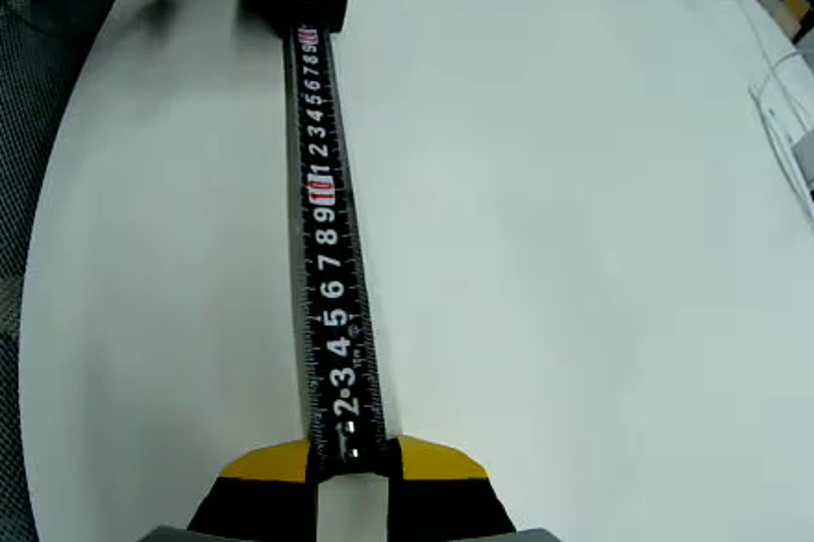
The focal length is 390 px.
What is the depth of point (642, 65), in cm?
19.2
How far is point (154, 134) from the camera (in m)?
0.17
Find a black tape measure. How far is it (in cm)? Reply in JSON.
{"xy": [346, 430], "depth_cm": 10.7}
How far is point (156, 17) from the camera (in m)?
0.21
